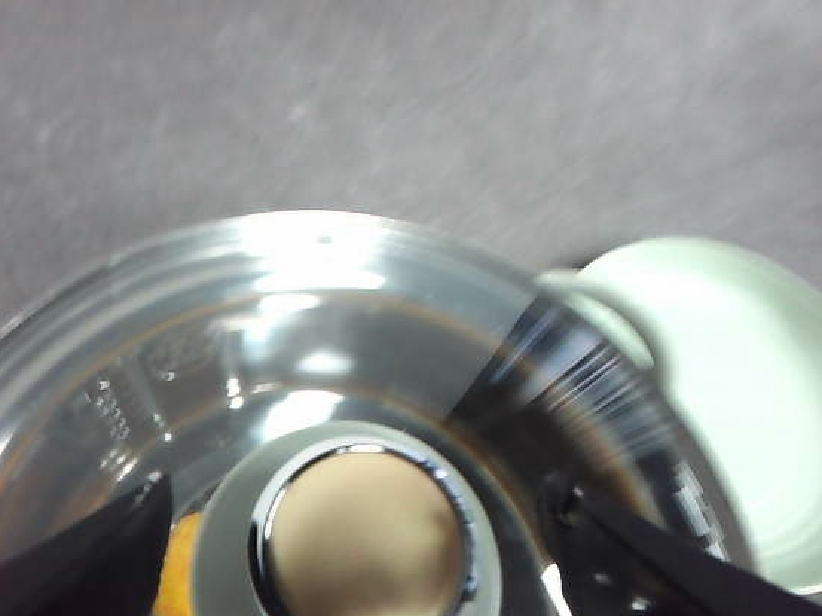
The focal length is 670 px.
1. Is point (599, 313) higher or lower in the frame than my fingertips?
Higher.
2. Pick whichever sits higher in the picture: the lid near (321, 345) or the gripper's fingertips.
The lid near (321, 345).
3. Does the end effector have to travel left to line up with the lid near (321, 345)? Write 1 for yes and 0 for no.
1
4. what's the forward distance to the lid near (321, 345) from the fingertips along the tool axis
About 4.9 in.
